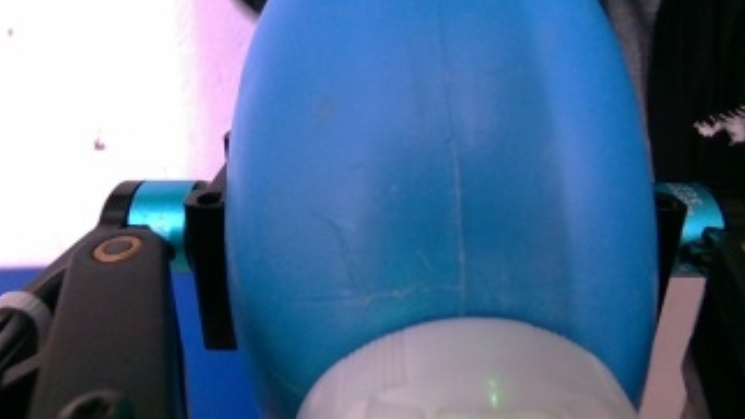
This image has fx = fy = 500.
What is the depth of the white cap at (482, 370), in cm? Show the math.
Physical size: about 3.2 cm
Opposite edges: (329, 370), (605, 370)
Size in the image = 605 - 329 = 276 px
Distance from the camera = focal length * physical size / size in the image = 500 * 3.2 / 276 = 5.8 cm
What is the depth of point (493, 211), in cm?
6.7
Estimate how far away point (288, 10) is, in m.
0.080
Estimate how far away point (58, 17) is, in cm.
27.0
